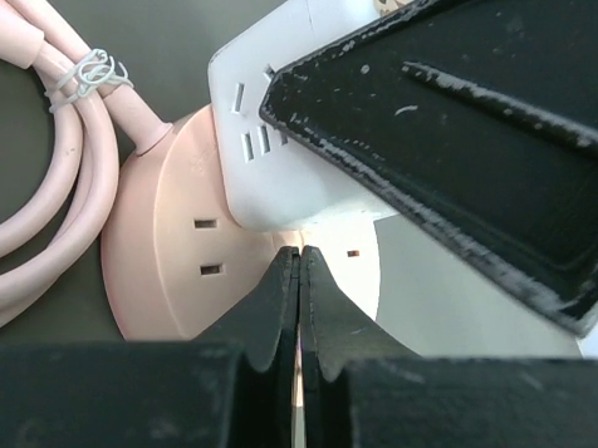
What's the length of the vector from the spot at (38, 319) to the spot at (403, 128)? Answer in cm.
Looks like 10.3 centimeters.
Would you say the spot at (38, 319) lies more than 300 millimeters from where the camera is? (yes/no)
No.
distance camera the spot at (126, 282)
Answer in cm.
Maybe 13.2 centimeters.
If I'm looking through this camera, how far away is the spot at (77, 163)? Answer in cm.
The spot at (77, 163) sits about 13.5 centimeters away.
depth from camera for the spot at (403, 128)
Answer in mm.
Looks like 90 millimeters.
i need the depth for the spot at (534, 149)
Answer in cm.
About 7.6 centimeters from the camera.
